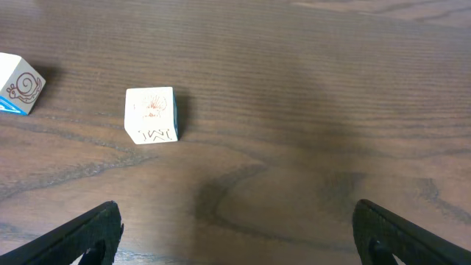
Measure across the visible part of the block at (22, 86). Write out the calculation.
Physical size: about 3.8 cm
Edge pixels: (22, 59), (22, 114)
Apparent size = 114 - 59 = 55 px
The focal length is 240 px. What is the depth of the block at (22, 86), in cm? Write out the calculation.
Distance = focal length * physical size / apparent size = 240 * 3.8 / 55 = 16.6 cm
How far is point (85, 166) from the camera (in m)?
0.162
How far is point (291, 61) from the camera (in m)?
0.218
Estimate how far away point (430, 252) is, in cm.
5.7
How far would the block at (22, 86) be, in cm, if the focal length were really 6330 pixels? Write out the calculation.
Distance = focal length * physical size / apparent size = 6330 * 3.8 / 55 = 437.3 cm
